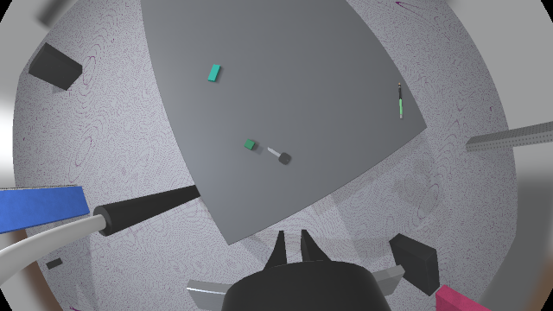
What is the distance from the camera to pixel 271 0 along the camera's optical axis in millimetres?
448

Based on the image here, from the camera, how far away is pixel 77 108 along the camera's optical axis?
1.220m

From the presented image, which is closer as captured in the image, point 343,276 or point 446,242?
point 343,276

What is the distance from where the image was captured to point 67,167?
46.10 inches

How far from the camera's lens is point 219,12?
434mm

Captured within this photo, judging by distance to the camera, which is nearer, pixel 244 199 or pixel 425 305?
pixel 244 199

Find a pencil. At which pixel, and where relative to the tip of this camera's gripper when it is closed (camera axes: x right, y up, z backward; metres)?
[400, 100], offset (0.339, 0.209, -0.329)

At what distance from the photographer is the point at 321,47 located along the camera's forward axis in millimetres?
444

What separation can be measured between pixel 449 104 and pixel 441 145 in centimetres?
56.3

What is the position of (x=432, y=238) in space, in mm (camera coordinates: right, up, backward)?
(1622, -867, -1381)

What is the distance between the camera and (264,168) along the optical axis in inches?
16.26

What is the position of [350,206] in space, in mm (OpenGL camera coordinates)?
(562, -384, -1342)

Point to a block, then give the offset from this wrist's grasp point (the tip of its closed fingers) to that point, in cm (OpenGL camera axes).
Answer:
(249, 144), offset (-6.7, 7.6, -28.1)

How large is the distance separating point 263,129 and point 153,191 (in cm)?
128.8

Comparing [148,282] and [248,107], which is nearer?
[248,107]

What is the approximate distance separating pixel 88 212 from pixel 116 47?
5.661ft

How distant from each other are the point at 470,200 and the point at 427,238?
954 mm

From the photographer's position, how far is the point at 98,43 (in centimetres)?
127.9

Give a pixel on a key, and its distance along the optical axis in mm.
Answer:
[281,156], 414 mm

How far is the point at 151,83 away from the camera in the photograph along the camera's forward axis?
1.302 meters
